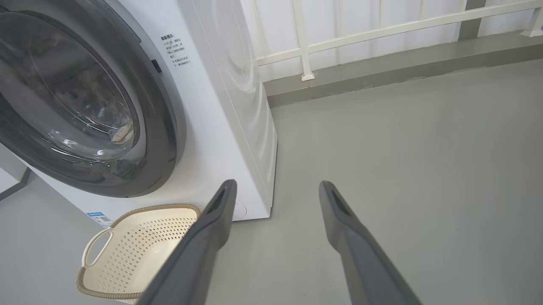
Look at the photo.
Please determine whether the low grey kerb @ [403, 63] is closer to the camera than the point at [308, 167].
No
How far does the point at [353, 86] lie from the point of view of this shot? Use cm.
Around 103.4 cm
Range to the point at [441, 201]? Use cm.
Around 48.5 cm
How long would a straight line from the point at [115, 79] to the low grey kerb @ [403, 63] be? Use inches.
Around 46.0 in
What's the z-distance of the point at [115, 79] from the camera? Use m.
Around 0.307 m
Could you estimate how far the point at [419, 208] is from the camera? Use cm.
Around 48.9 cm
